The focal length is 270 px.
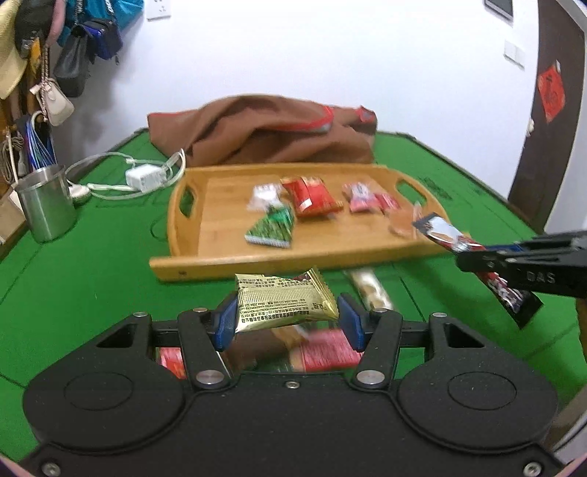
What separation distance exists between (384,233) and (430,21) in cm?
97.2

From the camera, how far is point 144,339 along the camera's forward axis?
2.93 inches

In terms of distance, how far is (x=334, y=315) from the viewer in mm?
150

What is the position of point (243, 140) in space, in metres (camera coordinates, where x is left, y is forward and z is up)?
(0.082, 0.432, 0.150)

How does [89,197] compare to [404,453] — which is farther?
[89,197]

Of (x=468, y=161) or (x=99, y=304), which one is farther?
(x=468, y=161)

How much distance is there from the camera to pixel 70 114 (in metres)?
0.501

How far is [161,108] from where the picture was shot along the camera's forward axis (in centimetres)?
81.1

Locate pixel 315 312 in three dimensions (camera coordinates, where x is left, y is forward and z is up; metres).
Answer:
(-0.013, 0.147, -0.045)

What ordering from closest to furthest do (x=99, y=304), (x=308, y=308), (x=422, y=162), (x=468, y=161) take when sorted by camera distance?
(x=308, y=308) < (x=99, y=304) < (x=422, y=162) < (x=468, y=161)

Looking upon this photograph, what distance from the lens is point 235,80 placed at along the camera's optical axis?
0.803 meters

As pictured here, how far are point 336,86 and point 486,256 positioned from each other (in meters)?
0.848

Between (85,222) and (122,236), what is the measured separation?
0.098 metres

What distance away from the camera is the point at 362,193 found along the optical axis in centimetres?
37.8

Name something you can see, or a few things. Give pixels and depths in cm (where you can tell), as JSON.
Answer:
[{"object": "gold snack packet", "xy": [284, 302], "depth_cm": 14.6}, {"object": "wooden tray", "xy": [228, 257], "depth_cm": 25.2}, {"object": "steel cup", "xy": [46, 207]}, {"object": "white charger", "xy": [145, 178], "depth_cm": 41.0}, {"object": "brown bag", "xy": [264, 132], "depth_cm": 45.3}]

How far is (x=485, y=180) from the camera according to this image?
111.2 cm

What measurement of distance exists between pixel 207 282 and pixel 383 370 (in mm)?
226

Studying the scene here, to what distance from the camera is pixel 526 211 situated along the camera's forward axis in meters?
1.149
